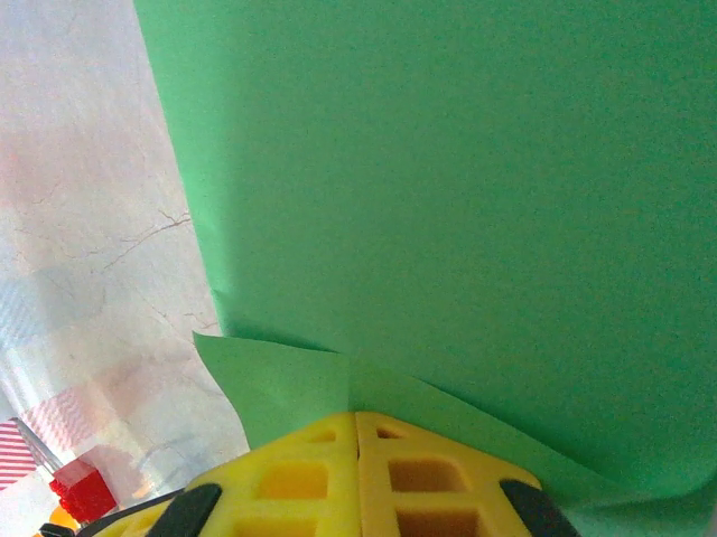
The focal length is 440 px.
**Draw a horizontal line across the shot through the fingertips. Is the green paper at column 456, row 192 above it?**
yes

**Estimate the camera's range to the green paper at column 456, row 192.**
60 mm

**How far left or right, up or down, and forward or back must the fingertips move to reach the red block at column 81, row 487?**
left: 193 mm, down: 200 mm, forward: 138 mm

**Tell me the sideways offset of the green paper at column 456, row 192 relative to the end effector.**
right: 13 mm

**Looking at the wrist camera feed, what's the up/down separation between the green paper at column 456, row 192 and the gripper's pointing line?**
up: 55 mm

